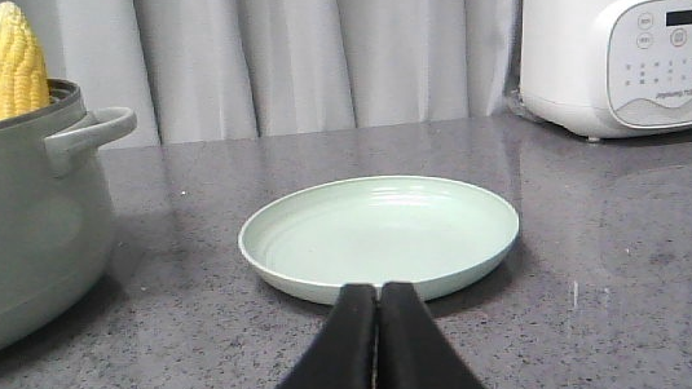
Prompt: Is the electric pot located at (38,203) beyond where the jaws end up after a 15 cm advance along their pointing direction?
A. No
B. Yes
Response: B. Yes

Prompt: Please estimate how far the green plate lies ahead of the gripper tips along its pointing axis.
A. 15.5 cm
B. 33.8 cm
Response: B. 33.8 cm

Prompt: Left or right of the claw is the corn located at (9,85)?
A. right
B. left
Response: B. left

Prompt: The corn located at (9,85) — depth?
A. 79.8 cm
B. 150.4 cm
C. 42.4 cm
Response: C. 42.4 cm

Prompt: gripper has to go left to reach the electric pot located at (38,203)?
A. No
B. Yes
Response: B. Yes

Prompt: Is the green plate right of the gripper or left of it?
A. left
B. right
Response: B. right

